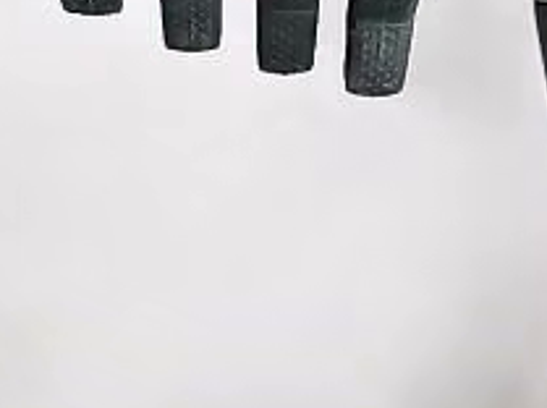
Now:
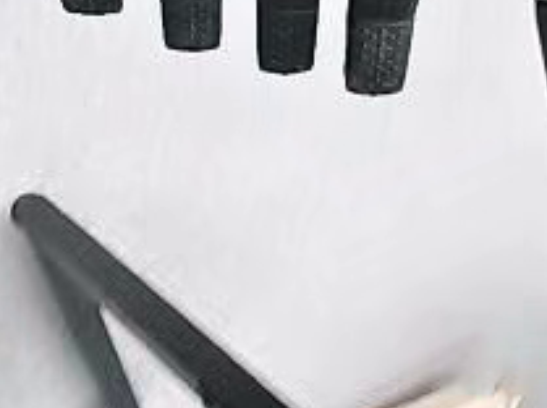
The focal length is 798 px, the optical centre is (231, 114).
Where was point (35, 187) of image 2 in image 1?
out of view
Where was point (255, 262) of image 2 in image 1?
[21, 360]
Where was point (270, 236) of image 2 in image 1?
[44, 337]
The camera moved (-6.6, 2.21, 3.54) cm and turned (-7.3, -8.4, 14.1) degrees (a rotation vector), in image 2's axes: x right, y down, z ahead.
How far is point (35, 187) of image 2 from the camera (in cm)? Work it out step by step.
Same point in image 1: out of view, so can't triangulate
Depth ≈ 67.2 cm
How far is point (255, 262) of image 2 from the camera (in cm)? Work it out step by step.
Same point in image 1: (21, 360)
Lens distortion: small
Corrected for the turn = (21, 360) rotated by (7.3, 8.4, -14.1) degrees = (196, 276)
Parallax in x = 196 - 255 = -59 px
Pixels from centre = 196 - 231 = -35 px
Depth = (focal length × move right - pixels from centre × move ahead) / parallax = (798 × (-6.6) - (-35) × 3.54) / (-59) = (-5266.8 - (-123.9)) / (-59) = -5142.9 / (-59) = 87.2 cm
